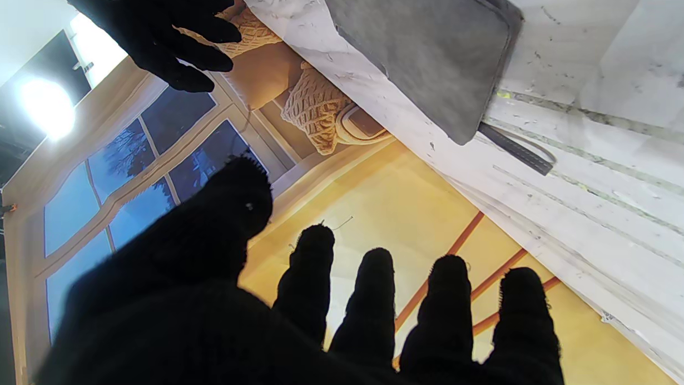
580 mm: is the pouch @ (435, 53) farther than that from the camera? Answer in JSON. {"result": false}
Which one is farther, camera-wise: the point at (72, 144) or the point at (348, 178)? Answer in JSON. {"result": "point at (72, 144)"}
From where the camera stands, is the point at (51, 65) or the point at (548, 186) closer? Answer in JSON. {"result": "point at (548, 186)"}
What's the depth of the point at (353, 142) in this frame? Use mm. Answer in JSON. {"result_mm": 678}
